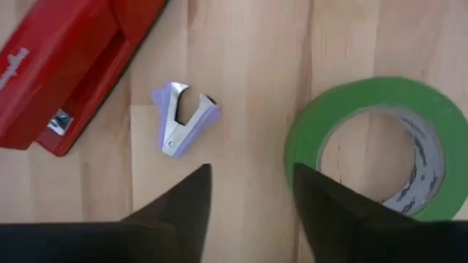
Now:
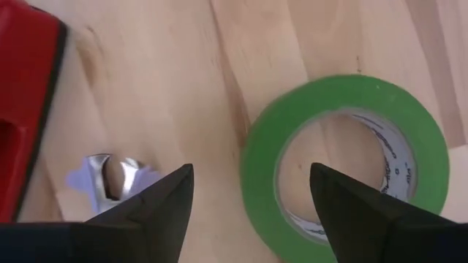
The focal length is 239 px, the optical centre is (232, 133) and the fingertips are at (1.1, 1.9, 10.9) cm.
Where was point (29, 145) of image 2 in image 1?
[125, 60]
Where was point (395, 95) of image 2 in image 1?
[447, 110]
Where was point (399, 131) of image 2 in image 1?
[440, 142]
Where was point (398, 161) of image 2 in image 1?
[426, 169]
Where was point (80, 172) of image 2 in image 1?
[163, 92]
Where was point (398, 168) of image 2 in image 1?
[424, 174]
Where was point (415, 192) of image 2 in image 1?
[434, 197]
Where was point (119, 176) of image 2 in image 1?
[193, 105]
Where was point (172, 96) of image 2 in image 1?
[253, 56]
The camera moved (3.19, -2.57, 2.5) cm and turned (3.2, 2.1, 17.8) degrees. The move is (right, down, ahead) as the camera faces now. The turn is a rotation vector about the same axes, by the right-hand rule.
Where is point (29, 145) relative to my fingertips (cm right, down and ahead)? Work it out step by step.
Match in image 1: (125, 60)
Lens distortion: small
Corrected for the turn = (125, 60) rotated by (-3.2, -2.1, -17.8) degrees = (100, 110)
Shift in x = 100 - 29 = 71 px
Pixels from centre = 100 - 232 = -132 px
Depth = (focal length * move right - pixels from centre * move ahead) / shift = (239 * 3.19 - (-132) * 2.5) / 71 = (762.41 - (-330)) / 71 = 1092.41 / 71 = 15.4 cm
Right of the camera: about -13.3 cm
Down from the camera: about 0.8 cm
From the fingertips = (right, down, depth) - fingertips = (-13.3, 0.8, 15.4) - (1.1, 1.9, 10.9) = (-14.4, -1.1, 4.5) cm
Between the fingers? no
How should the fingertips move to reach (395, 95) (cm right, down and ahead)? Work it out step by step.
Match in image 1: (447, 110)
Lens distortion: small
Corrected for the turn = (447, 110) rotated by (-3.2, -2.1, -17.8) degrees = (415, 63)
Shift in y = 63 - 95 = -32 px
Pixels from centre = 63 - 133 = -70 px
Depth = (focal length * move down - pixels from centre * move ahead) / shift = (239 * (-2.57) - (-70) * 2.5) / (-32) = (-614.23 - (-175)) / (-32) = -439.23 / (-32) = 13.7 cm
Right of the camera = (x - centre x) * depth / focal length = (395 - 232) * 13.7 / 239 = 9.3 cm
Down from the camera = (y - centre y) * depth / focal length = (95 - 133) * 13.7 / 239 = -2.2 cm
From the fingertips = (right, down, depth) - fingertips = (9.3, -2.2, 13.7) - (1.1, 1.9, 10.9) = (8.2, -4.1, 2.8) cm
Between the fingers? no
